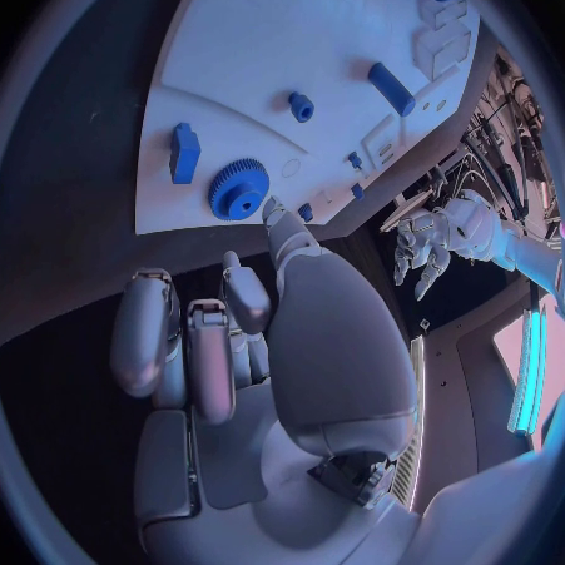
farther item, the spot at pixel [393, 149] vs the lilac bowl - not in frame
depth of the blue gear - 0.130 m
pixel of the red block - not in frame
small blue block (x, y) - [186, 153]
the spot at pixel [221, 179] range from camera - 0.120 m
